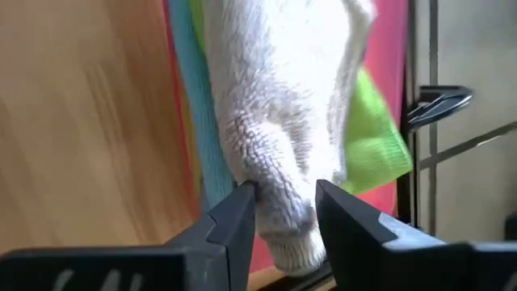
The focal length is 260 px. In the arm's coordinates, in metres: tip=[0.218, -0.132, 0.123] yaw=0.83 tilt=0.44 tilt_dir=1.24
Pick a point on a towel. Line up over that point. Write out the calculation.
Towel: at (278, 214)
Where the gripper would land: (287, 191)
Offset right in the picture ≈ -0.006 m
Offset up in the picture ≈ -0.007 m
Picture right, in the arm's axes = (cos(yaw), sin(yaw)) = (cos(0.83), sin(0.83)) = (0.675, 0.738)
Picture up, in the arm's axes = (-sin(yaw), cos(yaw)) = (-0.738, 0.675)
Move = offset right × picture right + offset up × picture up = -0.006 × (0.675, 0.738) + (-0.007) × (-0.738, 0.675) = (0.001, -0.009) m
Target = tip + move = (0.218, -0.132) + (0.001, -0.009) = (0.219, -0.141) m
Length of the move = √(0.001² + (-0.009)²) = 0.009 m
Lined up before the move (within 0.02 m)? 0.009 < 0.02, so yes
